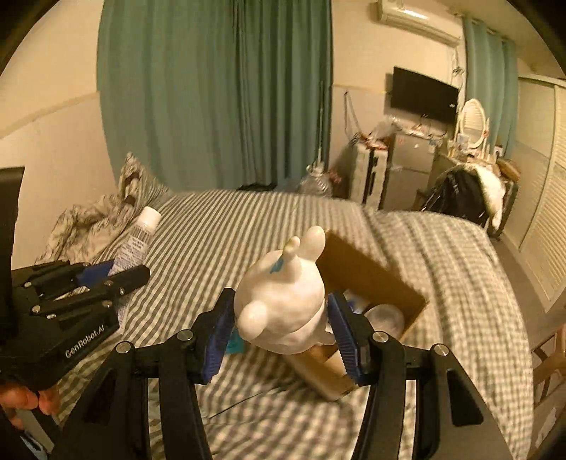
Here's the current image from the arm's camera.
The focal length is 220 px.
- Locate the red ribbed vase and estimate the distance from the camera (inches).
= Not in view.
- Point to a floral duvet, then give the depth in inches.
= Not visible.
